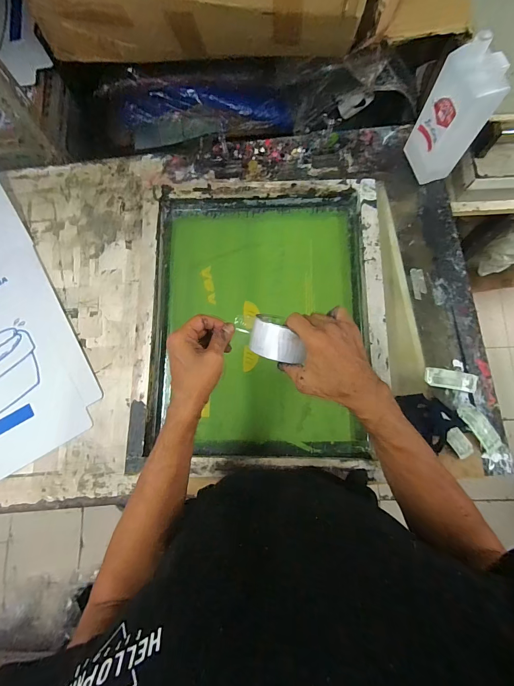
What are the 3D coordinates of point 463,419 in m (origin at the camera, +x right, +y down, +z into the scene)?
(0.355, 0.132, 0.554)

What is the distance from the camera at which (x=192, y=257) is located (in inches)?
25.77

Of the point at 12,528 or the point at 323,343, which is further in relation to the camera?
the point at 12,528

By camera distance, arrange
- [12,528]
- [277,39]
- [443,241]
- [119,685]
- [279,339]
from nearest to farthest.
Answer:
1. [119,685]
2. [279,339]
3. [277,39]
4. [443,241]
5. [12,528]

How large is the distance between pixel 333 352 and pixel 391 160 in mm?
522

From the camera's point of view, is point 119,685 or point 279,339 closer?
point 119,685

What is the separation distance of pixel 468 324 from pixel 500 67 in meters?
0.382

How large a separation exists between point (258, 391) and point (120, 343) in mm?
287

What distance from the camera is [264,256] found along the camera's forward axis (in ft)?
2.127

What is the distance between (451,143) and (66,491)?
914mm

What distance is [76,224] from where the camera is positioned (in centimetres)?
68.7

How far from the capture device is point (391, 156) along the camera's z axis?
2.181 feet

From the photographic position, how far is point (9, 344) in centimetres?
63.2

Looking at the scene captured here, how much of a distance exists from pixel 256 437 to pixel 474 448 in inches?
14.52

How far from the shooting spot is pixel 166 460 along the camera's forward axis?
1.225 ft

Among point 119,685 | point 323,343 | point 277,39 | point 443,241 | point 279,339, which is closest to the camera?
point 119,685

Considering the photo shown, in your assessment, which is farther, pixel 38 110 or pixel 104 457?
pixel 38 110

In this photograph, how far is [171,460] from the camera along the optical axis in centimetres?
37.4

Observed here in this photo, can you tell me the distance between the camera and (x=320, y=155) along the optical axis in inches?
26.61

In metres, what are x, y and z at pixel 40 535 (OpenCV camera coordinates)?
(-0.857, 0.759, 1.274)

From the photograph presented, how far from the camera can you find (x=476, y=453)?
0.544 metres

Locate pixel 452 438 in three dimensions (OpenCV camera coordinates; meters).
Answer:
(0.332, 0.161, 0.547)

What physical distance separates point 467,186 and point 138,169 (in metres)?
0.701
